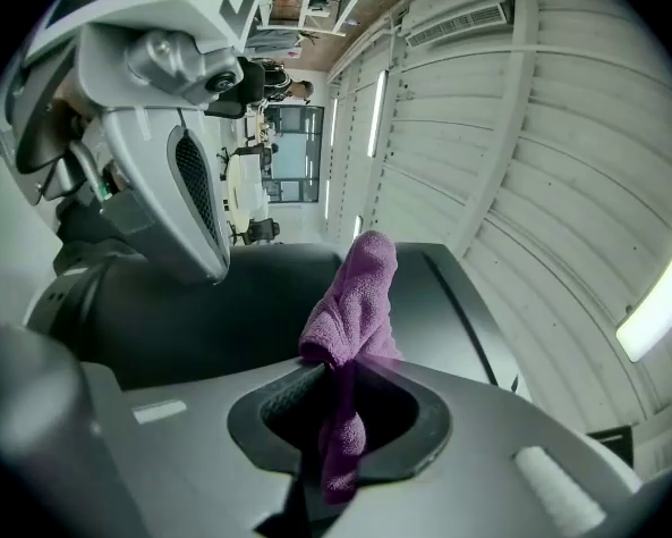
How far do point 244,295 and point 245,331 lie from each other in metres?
0.04

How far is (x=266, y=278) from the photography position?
17.1 cm

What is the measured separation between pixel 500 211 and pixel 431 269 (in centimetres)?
145.7

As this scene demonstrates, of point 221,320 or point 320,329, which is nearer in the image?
point 320,329

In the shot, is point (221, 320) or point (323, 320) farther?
point (221, 320)

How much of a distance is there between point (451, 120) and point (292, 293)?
2.16 meters

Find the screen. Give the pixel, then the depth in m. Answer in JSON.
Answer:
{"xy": [207, 303], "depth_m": 0.141}

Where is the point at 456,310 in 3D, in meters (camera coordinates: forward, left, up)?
(0.189, -0.153, -0.054)

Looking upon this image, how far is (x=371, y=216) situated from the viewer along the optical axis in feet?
10.61

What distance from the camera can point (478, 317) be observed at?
19.5cm

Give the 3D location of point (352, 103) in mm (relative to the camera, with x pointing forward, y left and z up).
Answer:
(3106, -367, 3949)

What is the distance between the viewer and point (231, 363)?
11.6 centimetres

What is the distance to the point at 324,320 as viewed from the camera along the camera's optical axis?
0.10 metres

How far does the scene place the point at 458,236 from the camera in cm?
124.3

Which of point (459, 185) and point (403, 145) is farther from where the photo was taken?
point (403, 145)

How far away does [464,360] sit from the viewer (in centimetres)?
14.8

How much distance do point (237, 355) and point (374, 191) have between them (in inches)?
126.95

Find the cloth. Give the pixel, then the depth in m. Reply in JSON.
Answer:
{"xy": [350, 314], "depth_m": 0.110}

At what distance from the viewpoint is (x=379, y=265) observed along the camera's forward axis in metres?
0.12
